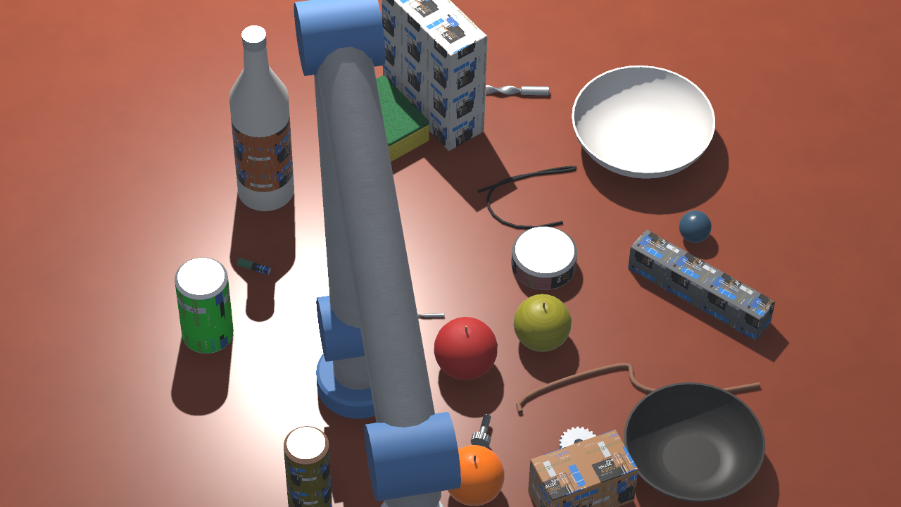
| the box at pixel column 701, row 284 camera depth | 9.8 ft |
| depth to the can at pixel column 204, row 305 | 9.4 ft |
| the point at column 362, row 180 or the point at column 387, row 118 farther away | the point at column 387, row 118 |
| sensor-to-point at column 464, row 72 distance | 10.1 ft |
| the point at column 725, row 311 distance from viewpoint | 9.8 ft |
| depth to the point at column 578, row 95 | 10.4 ft |
